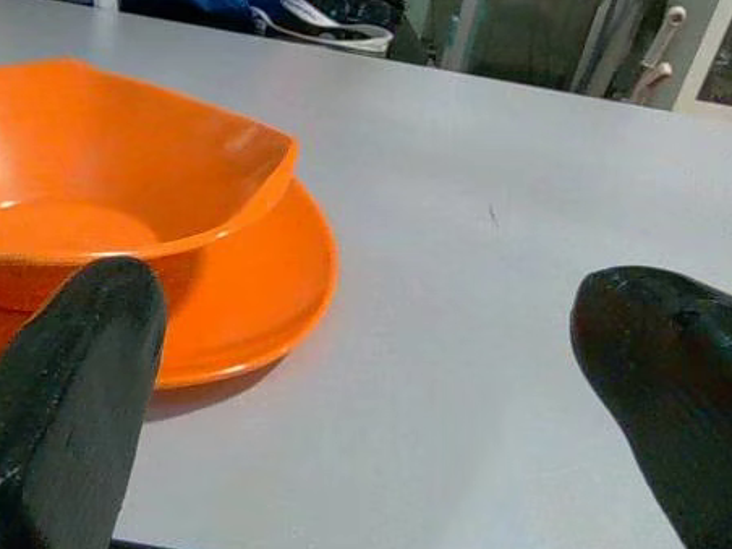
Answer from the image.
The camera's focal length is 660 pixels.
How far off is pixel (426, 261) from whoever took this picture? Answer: 34.3 centimeters
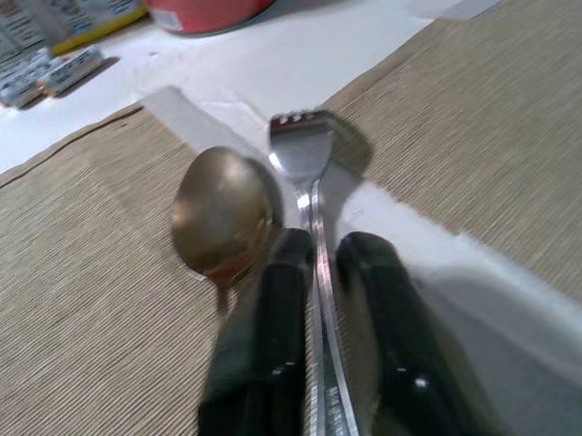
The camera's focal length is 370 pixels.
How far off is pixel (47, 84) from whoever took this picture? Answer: 25.0 centimeters
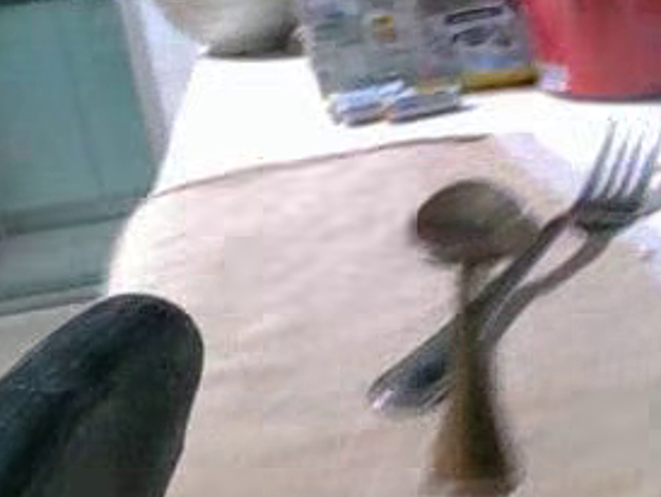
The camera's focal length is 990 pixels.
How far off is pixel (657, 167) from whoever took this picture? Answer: 37.5 centimeters
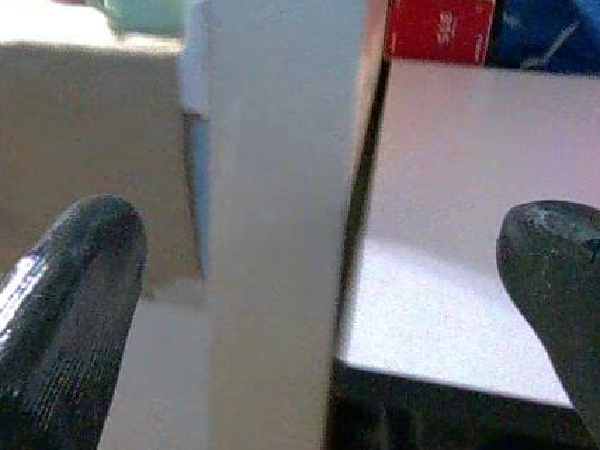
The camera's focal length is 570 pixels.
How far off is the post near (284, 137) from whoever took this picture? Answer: 31.9 centimeters
